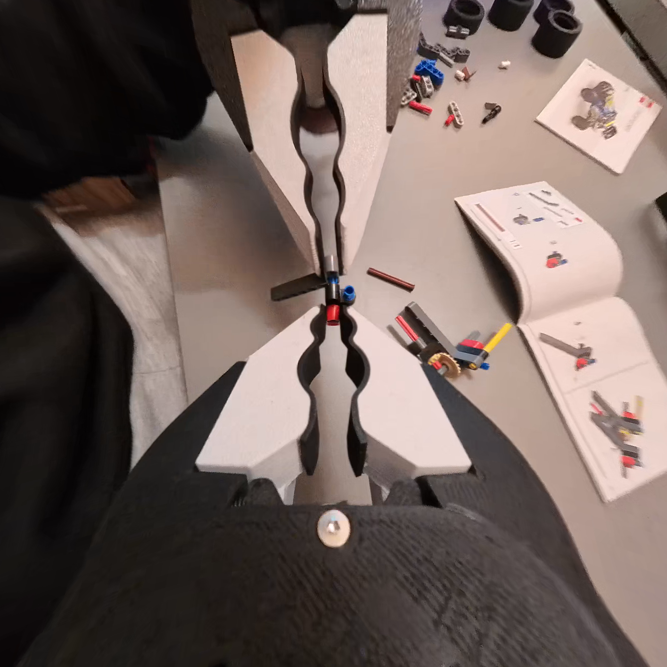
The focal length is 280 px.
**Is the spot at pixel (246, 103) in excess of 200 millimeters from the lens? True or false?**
false

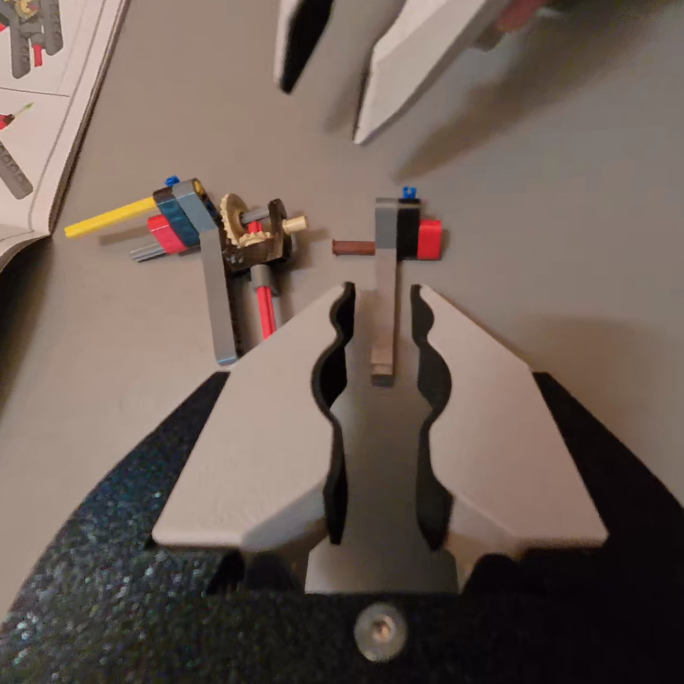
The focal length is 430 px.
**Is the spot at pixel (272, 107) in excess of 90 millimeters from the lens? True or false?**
true

